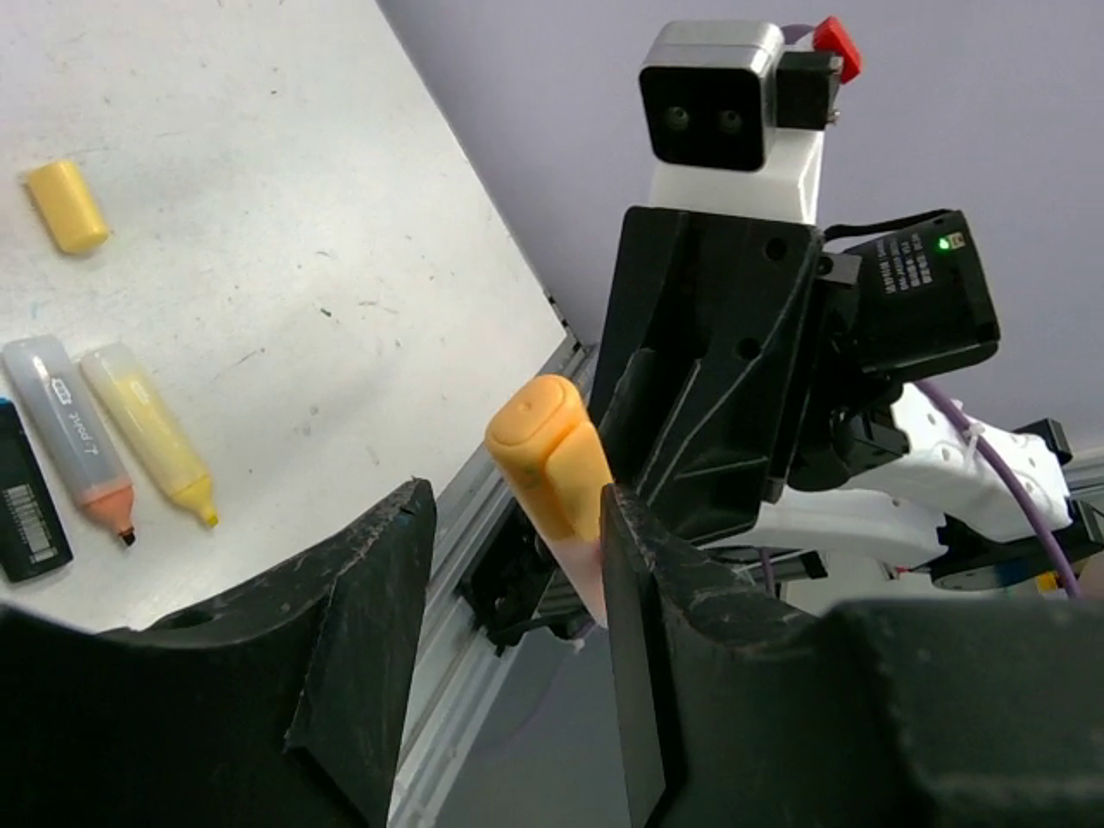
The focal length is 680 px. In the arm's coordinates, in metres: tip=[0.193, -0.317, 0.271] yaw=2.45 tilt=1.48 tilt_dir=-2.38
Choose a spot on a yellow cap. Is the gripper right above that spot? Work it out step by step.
Yellow cap: pixel (542, 440)
Spot straight below the gripper: (515, 496)
Error right in the picture ≈ -0.011 m, ignoring height (the point only appears right of the landing spot because of the viewpoint)
Error up in the picture ≈ 0.004 m
Picture right, in the arm's axes = (cos(yaw), sin(yaw)) = (cos(2.45), sin(2.45)) = (-0.770, 0.638)
Picture up, in the arm's axes = (-sin(yaw), cos(yaw)) = (-0.638, -0.770)
Move = error right · picture right + error up · picture up = -0.011 · (-0.770, 0.638) + 0.004 · (-0.638, -0.770) = (0.006, -0.010) m
New position = tip + move = (0.193, -0.317) + (0.006, -0.010) = (0.199, -0.327) m
Length of the move = √(0.006² + (-0.010)²) = 0.012 m
Lined up (within 0.02 m)? 0.012 < 0.02, so yes
